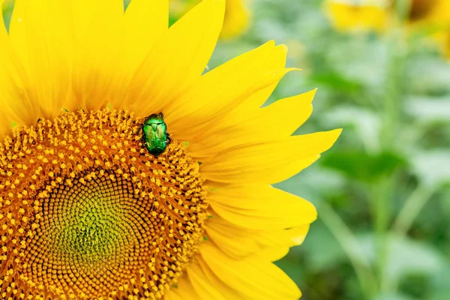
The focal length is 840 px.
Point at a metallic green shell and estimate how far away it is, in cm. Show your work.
Position in the image: (155, 134)
Endpoints: (154, 114), (157, 155)
Size in the image = sqrt((157 - 154)^2 + (155 - 114)^2) = 41 px
Physical size ≈ 1.8 cm
Depth = focal length * physical size / size in the image = 840 * 1.8 / 41 = 36.9 cm
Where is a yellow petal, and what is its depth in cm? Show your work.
Position in the image: (269, 159)
Endpoints: (203, 175), (340, 133)
Size in the image = sqrt((340 - 203)^2 + (175 - 133)^2) = 143 px
Physical size ≈ 6.4 cm
Depth = focal length * physical size / size in the image = 840 * 6.4 / 143 = 37.6 cm
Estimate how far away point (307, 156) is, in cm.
36.8
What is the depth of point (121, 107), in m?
0.37
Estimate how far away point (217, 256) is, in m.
0.40
